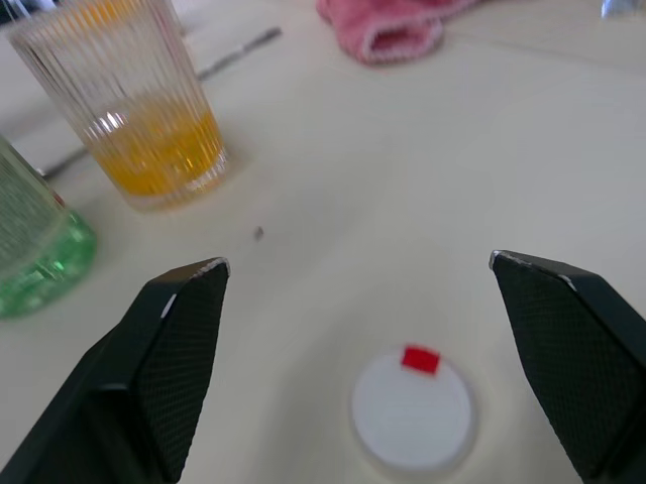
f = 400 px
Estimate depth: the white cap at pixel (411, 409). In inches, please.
It's 4.6 inches away.
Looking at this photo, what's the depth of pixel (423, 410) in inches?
4.6 inches or so.
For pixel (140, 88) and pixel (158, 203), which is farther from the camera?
Pixel (158, 203) is the farther one.
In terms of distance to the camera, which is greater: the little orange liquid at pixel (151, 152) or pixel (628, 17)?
Pixel (628, 17).
